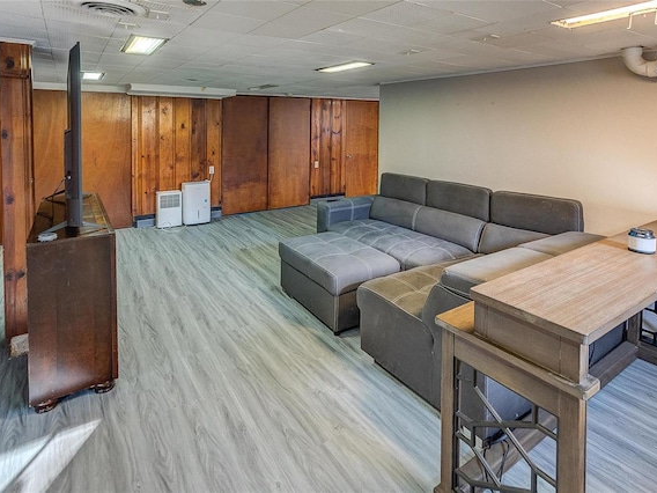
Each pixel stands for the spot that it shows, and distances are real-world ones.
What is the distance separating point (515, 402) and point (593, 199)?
2.34 meters

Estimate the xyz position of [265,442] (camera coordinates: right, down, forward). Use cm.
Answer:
(-34, 105, 243)

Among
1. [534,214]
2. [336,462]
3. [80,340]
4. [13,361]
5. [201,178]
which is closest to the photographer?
[336,462]

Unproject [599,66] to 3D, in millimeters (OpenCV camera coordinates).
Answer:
(2258, -1497, 3762)

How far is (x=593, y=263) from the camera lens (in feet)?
7.39

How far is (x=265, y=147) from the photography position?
899 centimetres

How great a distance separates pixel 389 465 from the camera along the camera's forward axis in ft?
7.42

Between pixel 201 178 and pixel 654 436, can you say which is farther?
pixel 201 178

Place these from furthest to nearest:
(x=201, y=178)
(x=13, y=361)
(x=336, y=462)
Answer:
1. (x=201, y=178)
2. (x=13, y=361)
3. (x=336, y=462)

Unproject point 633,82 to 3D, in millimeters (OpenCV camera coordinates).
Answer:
(2391, -1284, 3545)

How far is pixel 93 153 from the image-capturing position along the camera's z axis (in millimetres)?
7166

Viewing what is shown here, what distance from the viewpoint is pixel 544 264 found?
86.2 inches

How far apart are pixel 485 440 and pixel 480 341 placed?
901 millimetres

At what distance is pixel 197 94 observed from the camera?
722cm

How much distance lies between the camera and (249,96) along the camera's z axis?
8606 millimetres

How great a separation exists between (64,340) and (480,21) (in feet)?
10.0

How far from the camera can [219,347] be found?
3.50 meters

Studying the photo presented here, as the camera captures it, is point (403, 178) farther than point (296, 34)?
Yes

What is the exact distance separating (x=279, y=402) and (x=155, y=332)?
149 centimetres

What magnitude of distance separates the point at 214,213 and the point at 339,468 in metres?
6.81

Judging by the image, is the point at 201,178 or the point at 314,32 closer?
the point at 314,32

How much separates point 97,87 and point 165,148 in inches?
54.0

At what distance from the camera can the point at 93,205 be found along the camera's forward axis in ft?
12.3
